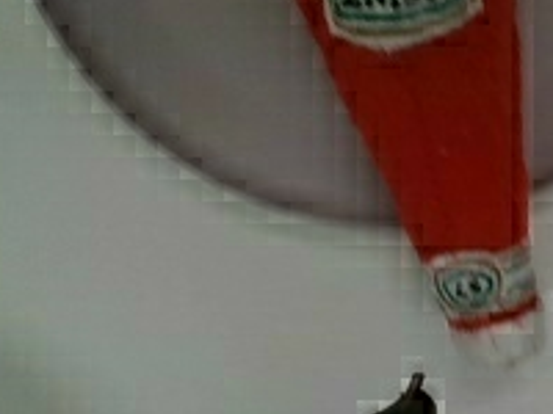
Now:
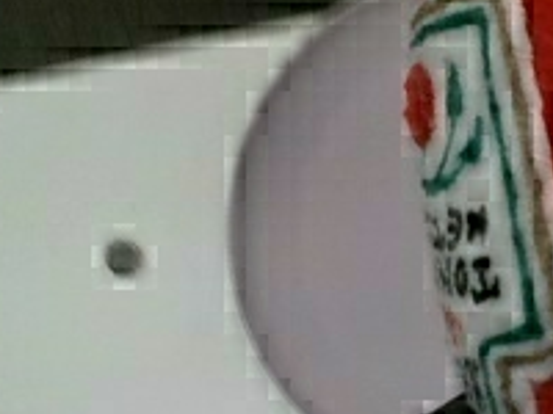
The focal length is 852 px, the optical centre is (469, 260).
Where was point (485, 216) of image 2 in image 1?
moved
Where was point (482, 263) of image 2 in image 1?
moved
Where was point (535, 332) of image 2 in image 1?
moved
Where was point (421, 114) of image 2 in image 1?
moved
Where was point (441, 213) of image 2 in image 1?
moved
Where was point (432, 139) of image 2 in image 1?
moved
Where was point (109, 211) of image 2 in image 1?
out of view
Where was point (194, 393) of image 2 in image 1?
out of view
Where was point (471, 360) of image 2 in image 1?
moved
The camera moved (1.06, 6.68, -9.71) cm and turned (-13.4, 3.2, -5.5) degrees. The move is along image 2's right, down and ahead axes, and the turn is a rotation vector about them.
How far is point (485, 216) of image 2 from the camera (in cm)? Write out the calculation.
Match in image 1: it moved, so can't triangulate
Depth by eye ~ 11.5 cm
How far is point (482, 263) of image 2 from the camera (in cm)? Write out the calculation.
Match in image 1: it moved, so can't triangulate
Depth by eye ~ 11.7 cm
